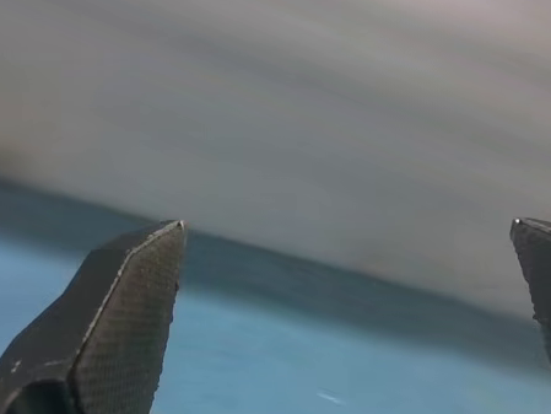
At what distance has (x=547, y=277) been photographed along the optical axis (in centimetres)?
8.8

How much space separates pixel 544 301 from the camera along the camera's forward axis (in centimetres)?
9.0

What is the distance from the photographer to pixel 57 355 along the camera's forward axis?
2.45 inches

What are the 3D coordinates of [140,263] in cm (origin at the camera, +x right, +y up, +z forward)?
(-2.2, -0.9, 8.1)

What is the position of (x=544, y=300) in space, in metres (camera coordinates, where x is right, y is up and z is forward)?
(0.051, -0.018, 0.090)

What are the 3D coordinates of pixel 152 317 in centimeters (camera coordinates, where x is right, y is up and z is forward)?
(-2.1, -1.9, 8.7)

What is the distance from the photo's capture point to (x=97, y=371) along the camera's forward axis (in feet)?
0.216

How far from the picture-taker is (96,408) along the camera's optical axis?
66mm

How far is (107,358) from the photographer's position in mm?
69

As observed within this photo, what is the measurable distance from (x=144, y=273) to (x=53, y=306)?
0.053 ft

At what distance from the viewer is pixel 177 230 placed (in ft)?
0.331

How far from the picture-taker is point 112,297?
0.232 ft

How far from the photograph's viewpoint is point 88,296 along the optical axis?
0.070 m
